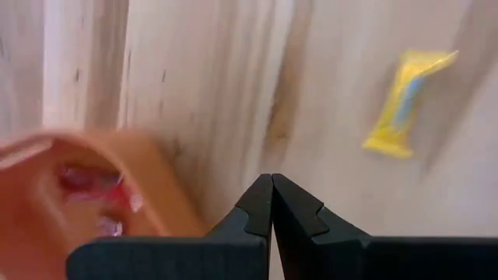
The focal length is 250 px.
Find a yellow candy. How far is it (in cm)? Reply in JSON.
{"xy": [386, 140], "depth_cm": 16.1}
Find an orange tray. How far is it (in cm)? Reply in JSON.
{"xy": [49, 224], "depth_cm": 16.5}
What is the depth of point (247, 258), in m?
0.035
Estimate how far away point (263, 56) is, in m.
0.147
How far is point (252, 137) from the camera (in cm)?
15.8
